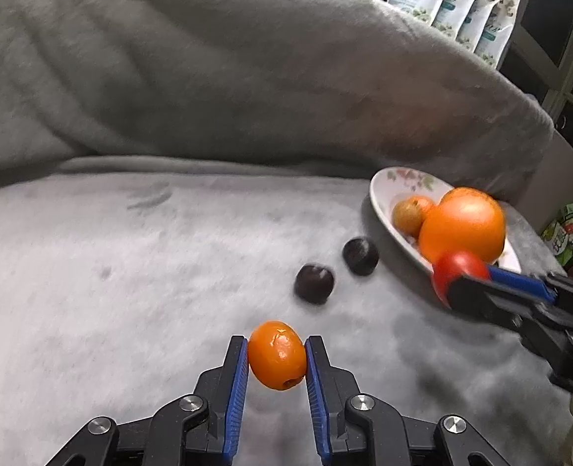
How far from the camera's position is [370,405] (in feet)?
0.234

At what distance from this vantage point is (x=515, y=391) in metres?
0.162

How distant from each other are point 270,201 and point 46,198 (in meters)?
0.193

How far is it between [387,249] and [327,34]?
7.35 inches

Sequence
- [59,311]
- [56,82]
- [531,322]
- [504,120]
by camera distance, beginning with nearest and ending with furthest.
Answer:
[531,322] < [59,311] < [56,82] < [504,120]

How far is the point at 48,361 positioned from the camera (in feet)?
0.365

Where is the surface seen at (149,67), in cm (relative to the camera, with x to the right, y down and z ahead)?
(-10.1, -13.0, 19.1)

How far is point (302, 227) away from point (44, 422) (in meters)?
0.218

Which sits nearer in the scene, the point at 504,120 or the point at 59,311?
the point at 59,311

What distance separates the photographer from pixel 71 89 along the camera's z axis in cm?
18.2

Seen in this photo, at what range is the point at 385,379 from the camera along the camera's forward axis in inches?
6.23

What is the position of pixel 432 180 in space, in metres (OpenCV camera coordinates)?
(0.169, -0.064, 0.322)

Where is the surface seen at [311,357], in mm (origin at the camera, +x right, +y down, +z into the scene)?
(9, 44, 101)

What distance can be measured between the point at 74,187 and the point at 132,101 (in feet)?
0.281

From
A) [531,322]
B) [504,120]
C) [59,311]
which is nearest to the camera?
[531,322]

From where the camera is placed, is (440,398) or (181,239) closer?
(440,398)

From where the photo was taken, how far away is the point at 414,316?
0.202m

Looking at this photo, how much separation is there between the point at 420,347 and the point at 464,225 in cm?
9.3

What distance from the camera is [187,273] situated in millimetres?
180

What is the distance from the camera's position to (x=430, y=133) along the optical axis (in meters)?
0.311

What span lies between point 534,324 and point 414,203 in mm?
165

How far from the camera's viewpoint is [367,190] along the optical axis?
12.28 inches

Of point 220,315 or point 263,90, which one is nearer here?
point 220,315
